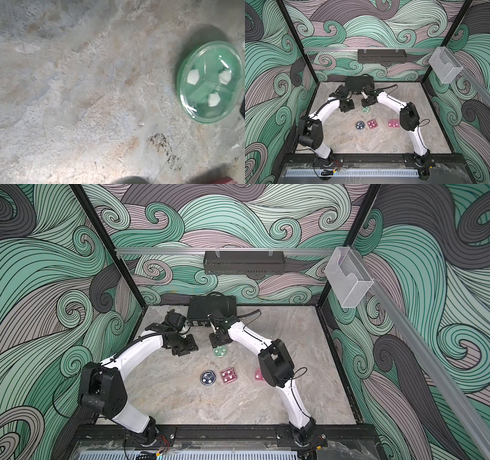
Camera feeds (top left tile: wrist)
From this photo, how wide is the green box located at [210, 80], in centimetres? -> 8.0 cm
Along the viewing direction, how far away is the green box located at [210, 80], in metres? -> 0.234 m
